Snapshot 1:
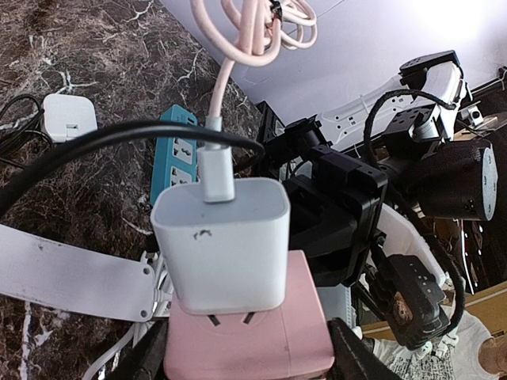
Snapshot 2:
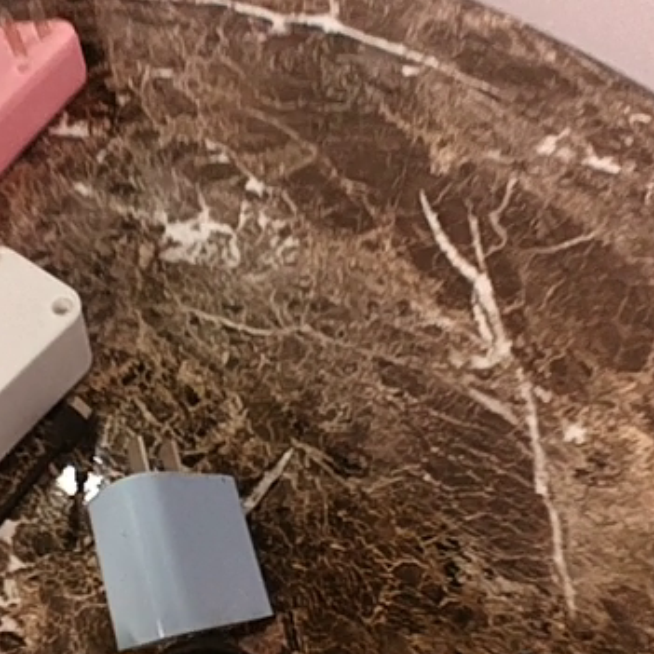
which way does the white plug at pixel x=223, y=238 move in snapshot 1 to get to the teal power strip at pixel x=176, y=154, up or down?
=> Up
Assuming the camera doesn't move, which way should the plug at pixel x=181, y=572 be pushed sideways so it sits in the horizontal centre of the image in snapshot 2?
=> Right
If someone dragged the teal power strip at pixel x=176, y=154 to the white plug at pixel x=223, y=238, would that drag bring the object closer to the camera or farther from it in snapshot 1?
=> Closer
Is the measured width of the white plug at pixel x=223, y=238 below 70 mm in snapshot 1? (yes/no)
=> Yes
